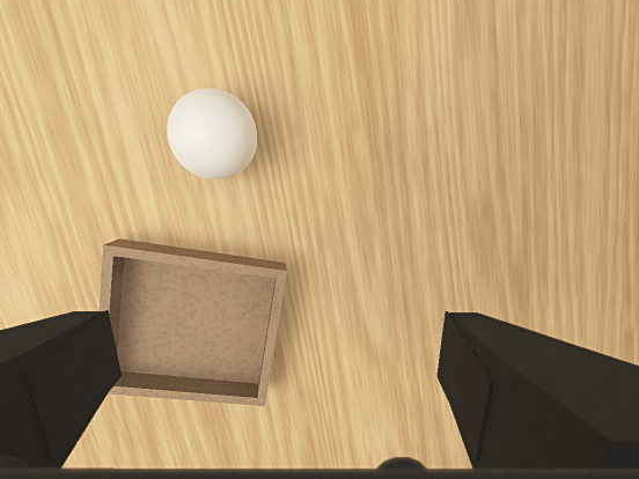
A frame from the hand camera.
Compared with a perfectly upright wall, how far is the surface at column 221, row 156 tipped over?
~54 degrees

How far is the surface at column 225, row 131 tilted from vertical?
~68 degrees

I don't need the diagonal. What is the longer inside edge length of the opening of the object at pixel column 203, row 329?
~3.1 inches

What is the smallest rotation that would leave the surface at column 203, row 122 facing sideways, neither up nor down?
~80 degrees

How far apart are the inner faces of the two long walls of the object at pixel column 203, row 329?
~2.7 inches

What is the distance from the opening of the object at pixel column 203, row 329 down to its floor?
~0.6 inches

